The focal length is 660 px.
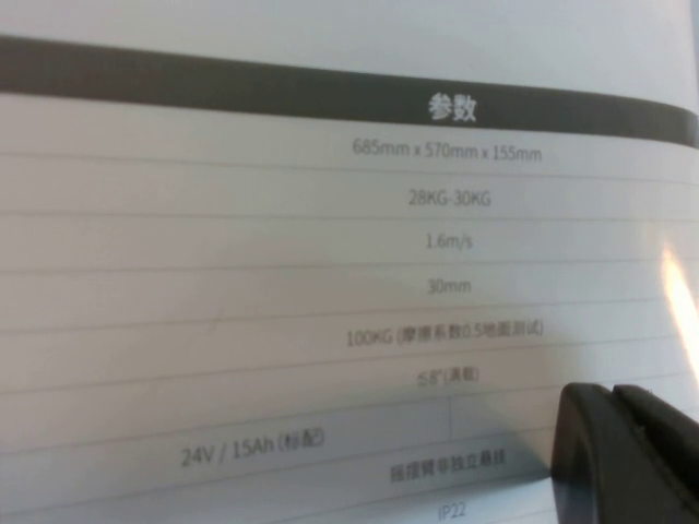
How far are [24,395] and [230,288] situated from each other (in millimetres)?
34

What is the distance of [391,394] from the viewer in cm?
11.4

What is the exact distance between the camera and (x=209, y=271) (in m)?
0.106

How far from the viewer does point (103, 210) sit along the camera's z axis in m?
0.103

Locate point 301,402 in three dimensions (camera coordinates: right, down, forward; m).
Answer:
(-0.007, 0.022, 0.109)

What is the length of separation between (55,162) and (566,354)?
96 mm

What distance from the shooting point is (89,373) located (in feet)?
0.326

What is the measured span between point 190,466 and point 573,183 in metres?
0.089

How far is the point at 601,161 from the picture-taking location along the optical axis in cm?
13.5

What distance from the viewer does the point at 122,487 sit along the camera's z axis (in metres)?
0.099

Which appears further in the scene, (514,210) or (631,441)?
(514,210)

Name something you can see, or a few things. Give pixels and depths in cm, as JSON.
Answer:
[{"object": "page", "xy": [329, 274], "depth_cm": 11.3}]

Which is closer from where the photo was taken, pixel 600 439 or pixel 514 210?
pixel 600 439

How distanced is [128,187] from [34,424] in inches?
1.49

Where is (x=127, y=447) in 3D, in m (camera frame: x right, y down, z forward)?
(-0.033, 0.027, 0.100)

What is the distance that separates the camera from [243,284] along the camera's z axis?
4.24 inches

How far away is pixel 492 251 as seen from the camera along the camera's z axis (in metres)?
0.124
